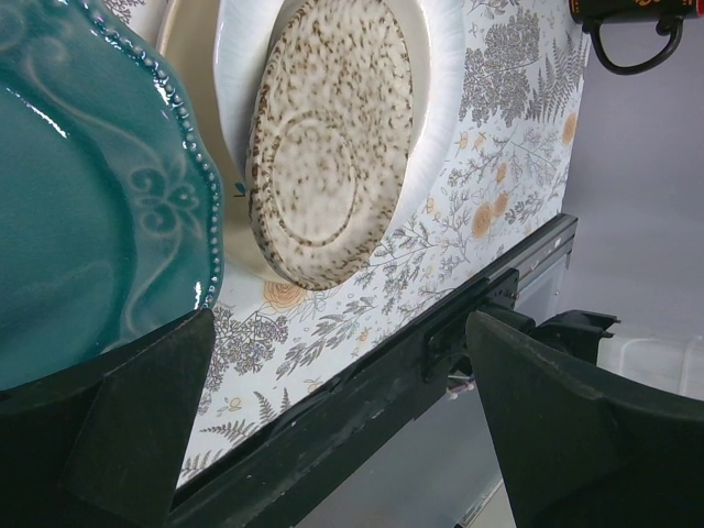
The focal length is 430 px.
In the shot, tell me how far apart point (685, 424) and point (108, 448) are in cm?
9.6

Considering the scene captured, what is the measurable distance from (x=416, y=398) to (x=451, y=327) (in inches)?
3.57

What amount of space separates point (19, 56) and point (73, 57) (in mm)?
13

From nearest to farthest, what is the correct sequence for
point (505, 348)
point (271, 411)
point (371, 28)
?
point (505, 348)
point (371, 28)
point (271, 411)

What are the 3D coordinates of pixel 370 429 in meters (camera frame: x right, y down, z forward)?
(0.027, 0.164, 0.437)

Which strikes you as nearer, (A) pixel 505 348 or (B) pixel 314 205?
(A) pixel 505 348

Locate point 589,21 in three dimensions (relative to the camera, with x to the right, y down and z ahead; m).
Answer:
(0.265, -0.266, 0.460)

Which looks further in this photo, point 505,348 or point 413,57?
point 413,57

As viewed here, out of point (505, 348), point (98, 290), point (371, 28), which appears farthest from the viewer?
point (371, 28)

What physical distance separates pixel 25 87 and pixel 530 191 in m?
0.525

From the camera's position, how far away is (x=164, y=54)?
0.188 metres

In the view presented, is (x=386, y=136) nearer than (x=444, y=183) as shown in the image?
Yes

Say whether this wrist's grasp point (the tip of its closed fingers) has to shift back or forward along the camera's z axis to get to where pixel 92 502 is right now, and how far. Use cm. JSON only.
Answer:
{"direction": "back", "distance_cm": 7.0}

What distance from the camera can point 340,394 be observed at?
384 millimetres

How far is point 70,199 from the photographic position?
0.484ft

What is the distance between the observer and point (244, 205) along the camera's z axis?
243mm

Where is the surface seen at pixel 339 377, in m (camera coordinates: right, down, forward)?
(-0.004, 0.095, 0.375)

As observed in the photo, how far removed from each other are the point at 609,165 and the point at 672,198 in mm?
89

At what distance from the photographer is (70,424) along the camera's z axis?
73 millimetres

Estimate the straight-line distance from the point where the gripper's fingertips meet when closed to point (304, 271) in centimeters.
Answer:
6.8

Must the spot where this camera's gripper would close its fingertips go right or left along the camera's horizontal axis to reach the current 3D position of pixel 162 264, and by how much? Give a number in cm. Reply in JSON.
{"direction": "left", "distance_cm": 7.2}

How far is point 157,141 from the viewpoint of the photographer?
0.151 metres

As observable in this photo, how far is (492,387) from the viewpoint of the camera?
0.124 metres

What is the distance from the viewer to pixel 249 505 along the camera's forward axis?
342 millimetres

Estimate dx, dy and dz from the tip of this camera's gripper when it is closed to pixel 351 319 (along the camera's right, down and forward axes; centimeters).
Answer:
(0.8, 2.5, 21.0)

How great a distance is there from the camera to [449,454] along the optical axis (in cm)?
62.3

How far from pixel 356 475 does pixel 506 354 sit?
1.277ft
